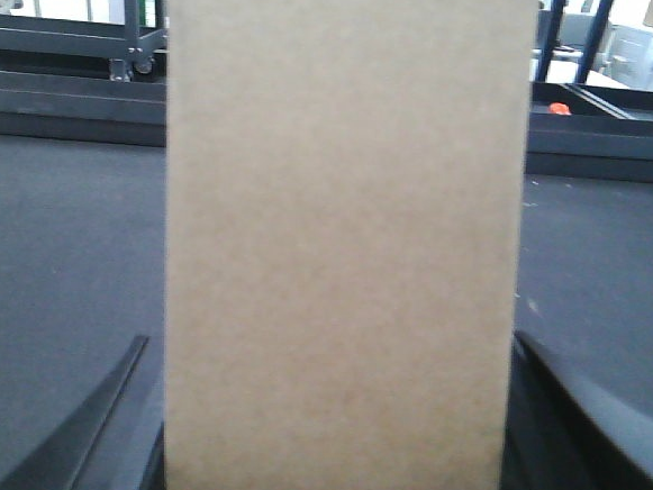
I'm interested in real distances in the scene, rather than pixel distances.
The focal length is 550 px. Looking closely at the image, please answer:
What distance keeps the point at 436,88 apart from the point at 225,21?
3.0 cm

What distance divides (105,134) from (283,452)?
0.97m

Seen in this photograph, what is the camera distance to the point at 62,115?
0.94 metres

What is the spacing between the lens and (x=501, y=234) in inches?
3.23

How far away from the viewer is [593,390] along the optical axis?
87 mm

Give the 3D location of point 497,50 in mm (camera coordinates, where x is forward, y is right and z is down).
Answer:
(76, 23, -27)

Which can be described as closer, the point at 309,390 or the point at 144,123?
the point at 309,390

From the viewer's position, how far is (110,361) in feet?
1.61

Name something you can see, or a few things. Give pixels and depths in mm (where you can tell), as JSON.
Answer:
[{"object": "plain tan cardboard box", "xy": [345, 238], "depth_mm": 76}, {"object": "wheeled metal rack", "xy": [65, 25]}]

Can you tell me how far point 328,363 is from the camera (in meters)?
0.08

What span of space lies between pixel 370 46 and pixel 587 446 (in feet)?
0.20

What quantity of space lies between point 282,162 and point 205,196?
0.01m

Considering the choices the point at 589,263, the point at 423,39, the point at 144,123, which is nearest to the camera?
the point at 423,39

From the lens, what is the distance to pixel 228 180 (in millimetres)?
75

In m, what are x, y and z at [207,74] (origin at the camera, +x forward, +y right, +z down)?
(0.074, -0.016, -0.023)

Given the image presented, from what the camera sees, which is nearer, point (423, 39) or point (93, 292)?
point (423, 39)

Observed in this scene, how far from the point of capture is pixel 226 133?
0.07 m

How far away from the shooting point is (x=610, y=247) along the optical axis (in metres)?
0.77
